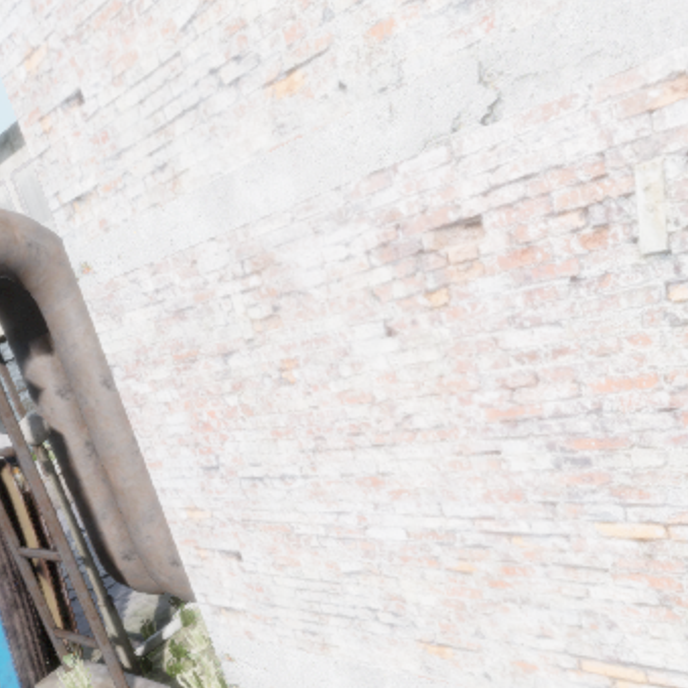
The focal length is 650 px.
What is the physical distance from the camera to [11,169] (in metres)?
11.4

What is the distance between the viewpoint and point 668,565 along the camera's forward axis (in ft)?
10.8

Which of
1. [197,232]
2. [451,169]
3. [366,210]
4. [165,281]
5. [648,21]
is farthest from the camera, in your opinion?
[165,281]

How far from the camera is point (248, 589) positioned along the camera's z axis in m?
5.01

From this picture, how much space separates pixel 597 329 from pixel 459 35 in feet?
4.62

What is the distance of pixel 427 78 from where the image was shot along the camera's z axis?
3313mm

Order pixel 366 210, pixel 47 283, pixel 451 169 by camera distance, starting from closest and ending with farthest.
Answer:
pixel 451 169, pixel 366 210, pixel 47 283

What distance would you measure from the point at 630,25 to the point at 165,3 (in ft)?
7.91

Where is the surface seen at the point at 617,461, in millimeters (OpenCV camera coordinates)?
(1268, 589, 3304)

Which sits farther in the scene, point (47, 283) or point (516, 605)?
point (47, 283)

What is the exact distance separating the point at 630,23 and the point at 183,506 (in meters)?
4.11

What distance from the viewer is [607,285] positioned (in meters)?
3.14

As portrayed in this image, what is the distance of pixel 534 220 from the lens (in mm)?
3231

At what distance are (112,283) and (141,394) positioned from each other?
2.91ft

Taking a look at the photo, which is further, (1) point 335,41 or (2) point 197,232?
(2) point 197,232

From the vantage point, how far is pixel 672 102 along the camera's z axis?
9.48 feet

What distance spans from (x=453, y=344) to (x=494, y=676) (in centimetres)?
214

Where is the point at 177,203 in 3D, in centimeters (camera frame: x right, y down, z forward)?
(-109, -88, 428)

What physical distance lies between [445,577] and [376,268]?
1.90 m

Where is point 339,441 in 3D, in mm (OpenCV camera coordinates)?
(-41, 631, 4118)

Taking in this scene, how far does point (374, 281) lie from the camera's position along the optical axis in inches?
146

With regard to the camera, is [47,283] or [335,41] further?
[47,283]

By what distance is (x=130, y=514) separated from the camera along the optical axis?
6.15m
